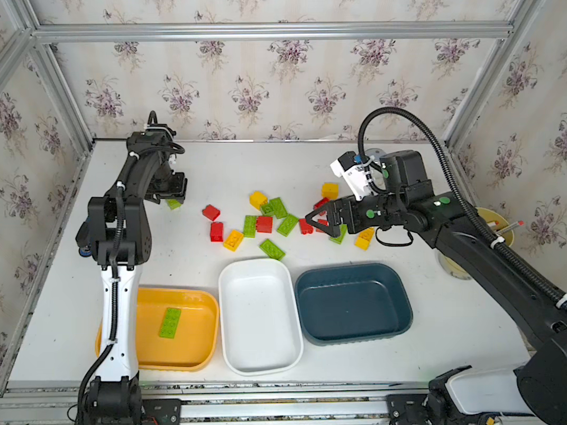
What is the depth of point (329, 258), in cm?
97.7
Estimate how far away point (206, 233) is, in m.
1.016
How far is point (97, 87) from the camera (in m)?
1.155
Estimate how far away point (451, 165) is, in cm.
122.3
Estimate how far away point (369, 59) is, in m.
1.105
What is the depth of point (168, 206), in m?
1.064
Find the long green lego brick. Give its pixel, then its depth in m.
(171, 316), 0.867 m
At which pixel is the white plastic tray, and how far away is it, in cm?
(261, 330), 85.6 cm
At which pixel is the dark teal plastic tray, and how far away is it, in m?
(346, 303), 0.916 m
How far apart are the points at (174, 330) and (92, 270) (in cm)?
26.2
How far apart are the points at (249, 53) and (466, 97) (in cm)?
66.8
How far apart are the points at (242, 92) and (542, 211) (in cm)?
84.2
